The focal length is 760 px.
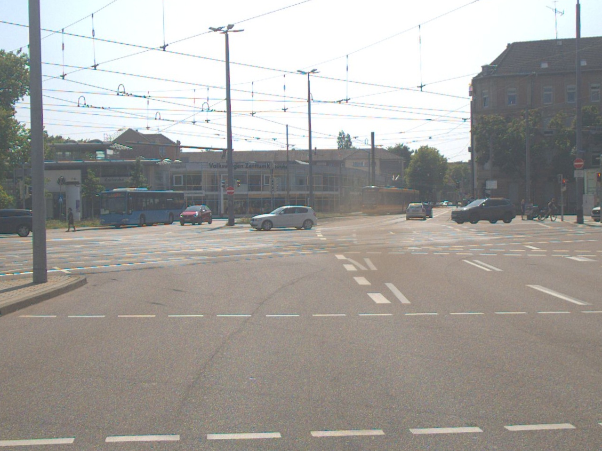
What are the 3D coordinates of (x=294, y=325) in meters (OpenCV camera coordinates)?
(-0.08, 1.27, 10.24)

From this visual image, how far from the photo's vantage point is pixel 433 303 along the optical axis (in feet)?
41.5

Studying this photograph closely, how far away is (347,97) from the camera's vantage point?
3146cm

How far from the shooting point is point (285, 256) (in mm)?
22147

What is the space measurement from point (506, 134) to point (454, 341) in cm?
7338

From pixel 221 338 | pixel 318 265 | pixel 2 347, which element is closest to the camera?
pixel 2 347

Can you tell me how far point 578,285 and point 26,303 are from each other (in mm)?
10564

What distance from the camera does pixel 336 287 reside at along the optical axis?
14.9m

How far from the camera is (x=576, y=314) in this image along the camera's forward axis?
36.9ft

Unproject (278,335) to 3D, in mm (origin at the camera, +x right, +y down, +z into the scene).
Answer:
(-280, 1282, 9330)

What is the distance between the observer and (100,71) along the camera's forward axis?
903 inches

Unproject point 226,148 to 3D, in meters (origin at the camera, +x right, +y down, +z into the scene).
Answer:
(-5.49, -5.36, 55.36)

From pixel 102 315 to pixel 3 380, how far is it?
13.7 feet

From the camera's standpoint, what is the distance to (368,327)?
10.00 m

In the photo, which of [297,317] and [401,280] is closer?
[297,317]

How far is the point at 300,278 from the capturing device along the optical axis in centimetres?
1640

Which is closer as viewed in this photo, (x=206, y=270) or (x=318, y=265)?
(x=206, y=270)

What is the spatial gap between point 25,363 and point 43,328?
2.23 metres

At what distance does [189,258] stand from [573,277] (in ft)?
33.5

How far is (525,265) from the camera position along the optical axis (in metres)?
19.6

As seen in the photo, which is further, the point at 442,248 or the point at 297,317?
the point at 442,248

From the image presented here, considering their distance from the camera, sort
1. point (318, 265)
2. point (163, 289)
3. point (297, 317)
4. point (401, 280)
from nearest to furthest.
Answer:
1. point (297, 317)
2. point (163, 289)
3. point (401, 280)
4. point (318, 265)

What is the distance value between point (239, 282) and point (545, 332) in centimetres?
736
